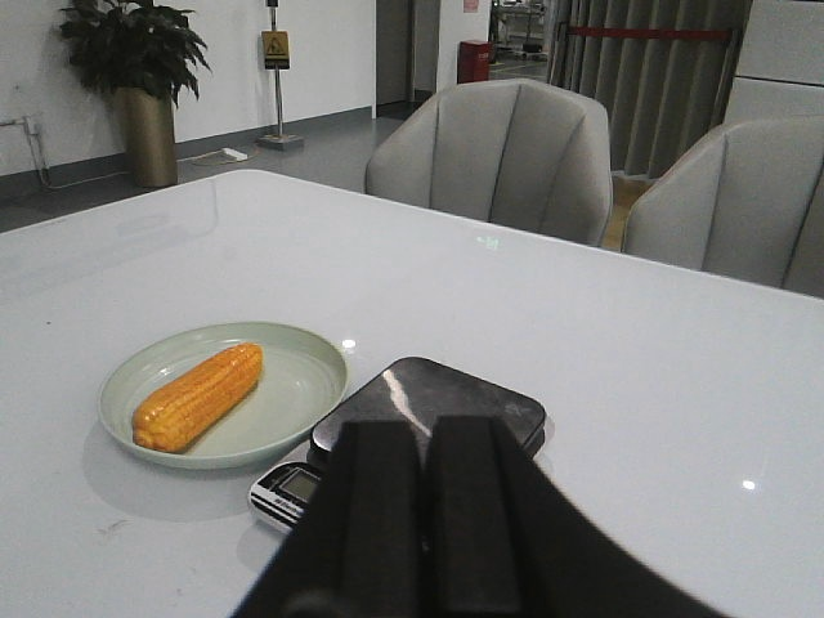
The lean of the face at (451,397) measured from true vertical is 90°.
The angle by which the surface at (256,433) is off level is 2°.
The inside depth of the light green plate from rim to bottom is 22 millimeters.
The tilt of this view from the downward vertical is 63°.
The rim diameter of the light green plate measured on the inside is 191 millimeters.
